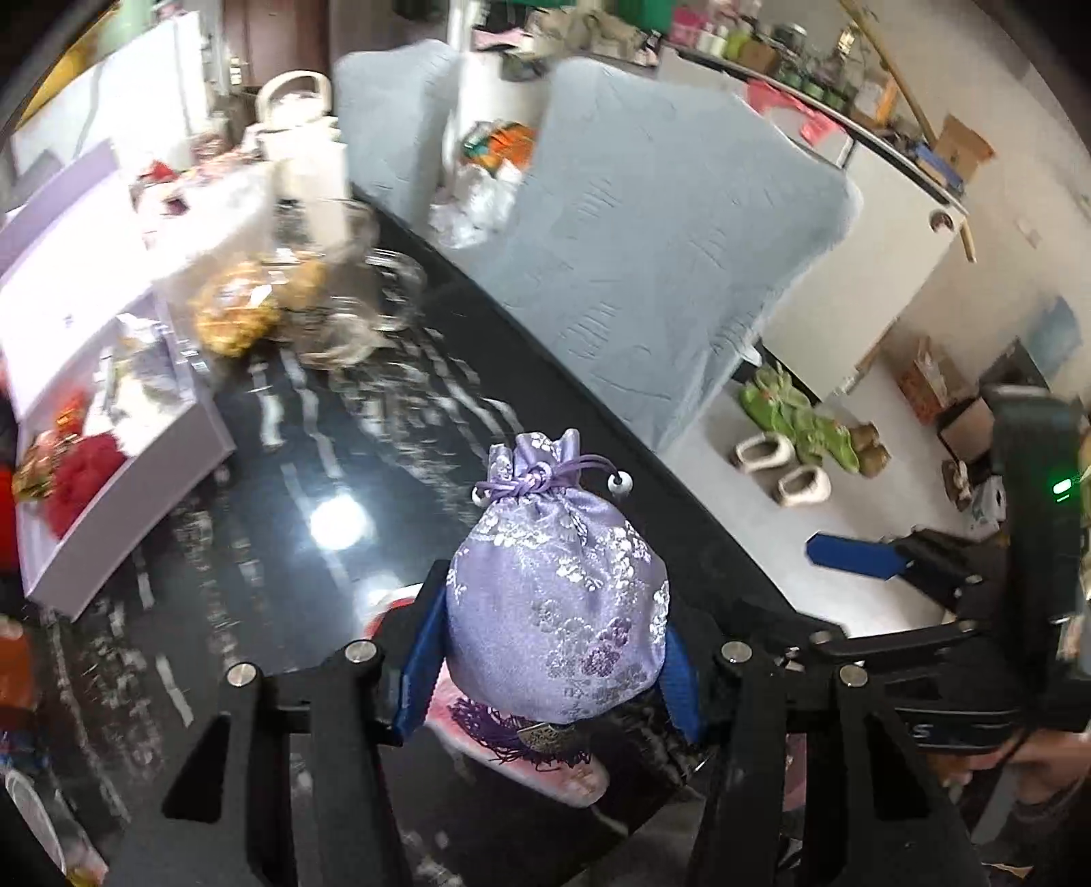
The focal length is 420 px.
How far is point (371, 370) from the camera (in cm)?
29.6
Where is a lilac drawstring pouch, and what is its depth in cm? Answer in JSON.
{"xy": [558, 595], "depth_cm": 8.8}
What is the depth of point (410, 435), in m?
0.27
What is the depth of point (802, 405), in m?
1.34
